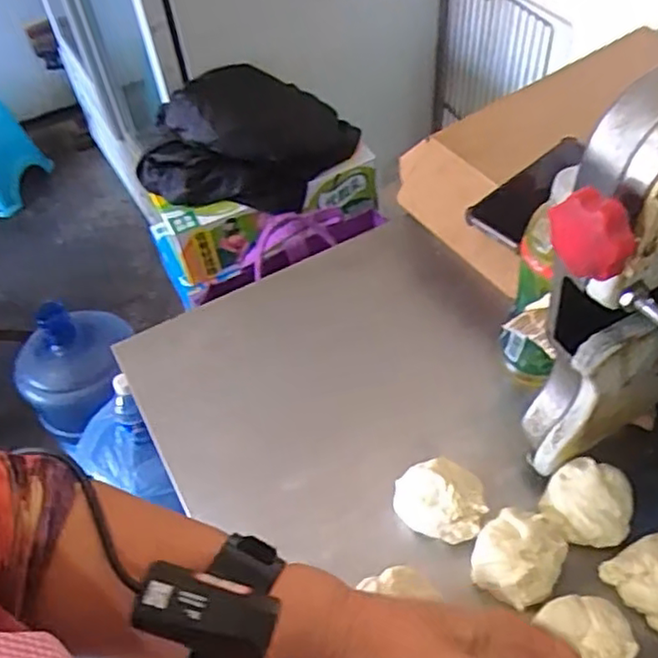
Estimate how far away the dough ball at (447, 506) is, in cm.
55.3
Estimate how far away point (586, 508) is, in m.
0.515
